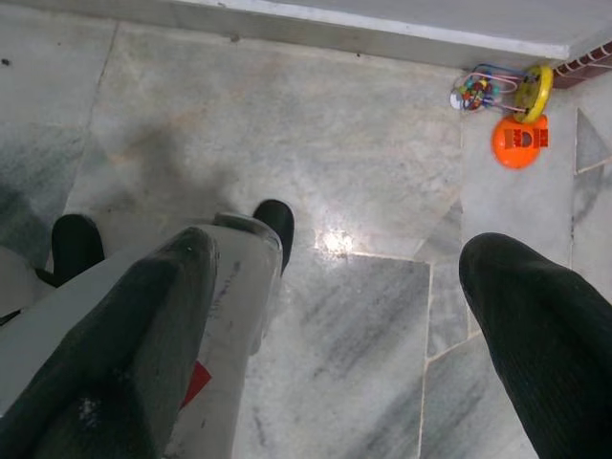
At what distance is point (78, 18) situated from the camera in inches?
23.24

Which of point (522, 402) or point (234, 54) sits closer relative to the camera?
point (522, 402)

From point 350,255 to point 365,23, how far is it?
0.349 m

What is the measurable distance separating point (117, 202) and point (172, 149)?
0.121m

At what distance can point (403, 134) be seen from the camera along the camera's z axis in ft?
2.094

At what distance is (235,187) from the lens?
0.622m

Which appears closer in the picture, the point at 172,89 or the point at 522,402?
the point at 522,402

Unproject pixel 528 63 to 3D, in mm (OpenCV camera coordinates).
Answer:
(345, -249, 586)

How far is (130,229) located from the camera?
2.016 ft

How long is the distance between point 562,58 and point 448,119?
174 mm

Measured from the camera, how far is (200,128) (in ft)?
2.013

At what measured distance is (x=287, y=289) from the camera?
0.634m

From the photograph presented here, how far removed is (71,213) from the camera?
23.85 inches

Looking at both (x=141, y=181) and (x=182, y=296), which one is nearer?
(x=182, y=296)

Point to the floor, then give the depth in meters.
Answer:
[363,172], 0.637 meters

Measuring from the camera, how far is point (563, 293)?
6.8 cm

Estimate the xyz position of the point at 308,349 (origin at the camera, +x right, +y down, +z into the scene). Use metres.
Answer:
(0.008, 0.205, 0.640)

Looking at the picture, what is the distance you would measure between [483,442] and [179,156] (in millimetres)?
714
